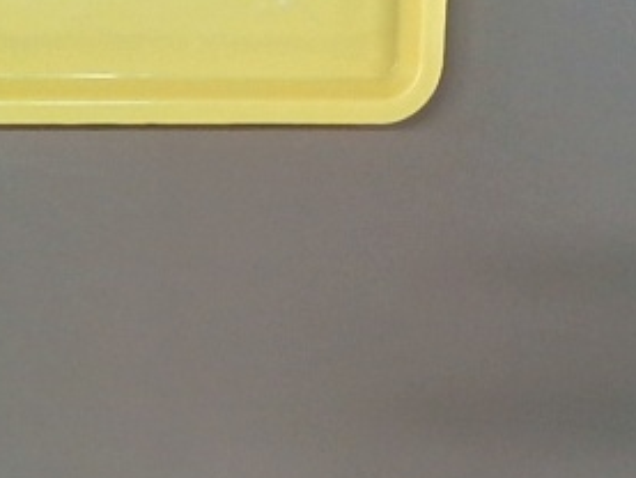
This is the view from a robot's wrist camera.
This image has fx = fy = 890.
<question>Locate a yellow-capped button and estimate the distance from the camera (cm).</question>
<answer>I don't see a yellow-capped button.</answer>
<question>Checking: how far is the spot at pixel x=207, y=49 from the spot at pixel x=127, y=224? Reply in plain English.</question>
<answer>About 12.4 cm.</answer>
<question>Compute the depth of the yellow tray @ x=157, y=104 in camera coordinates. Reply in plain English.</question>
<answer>It's 55.5 cm away.</answer>
